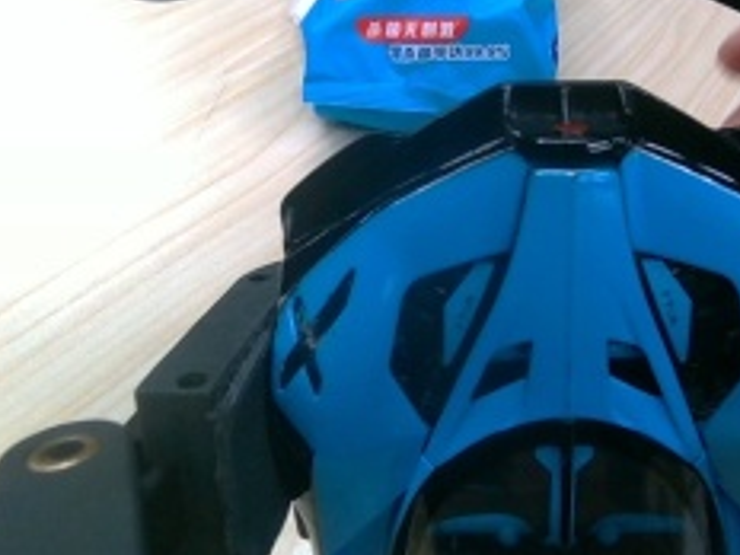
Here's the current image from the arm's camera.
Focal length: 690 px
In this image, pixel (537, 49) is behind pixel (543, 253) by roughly 221 millimetres.
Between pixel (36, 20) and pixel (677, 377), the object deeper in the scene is pixel (36, 20).
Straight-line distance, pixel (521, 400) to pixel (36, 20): 390 millimetres.
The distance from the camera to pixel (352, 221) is 72 millimetres.
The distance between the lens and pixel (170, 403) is 71 millimetres.
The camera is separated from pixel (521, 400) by 68 millimetres.
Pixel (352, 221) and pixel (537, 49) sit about 244 millimetres from each other.
